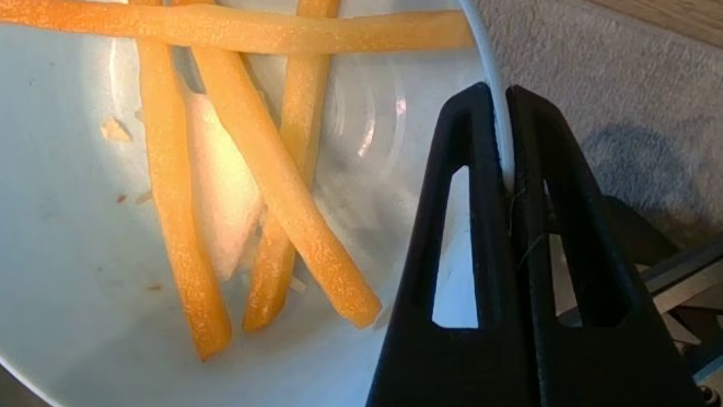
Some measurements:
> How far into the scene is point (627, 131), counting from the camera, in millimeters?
about 743 mm
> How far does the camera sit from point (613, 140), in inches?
about 30 in
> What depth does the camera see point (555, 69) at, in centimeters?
about 74 cm
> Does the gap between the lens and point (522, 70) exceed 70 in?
no
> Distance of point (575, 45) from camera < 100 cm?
yes
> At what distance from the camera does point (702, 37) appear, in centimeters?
about 68 cm
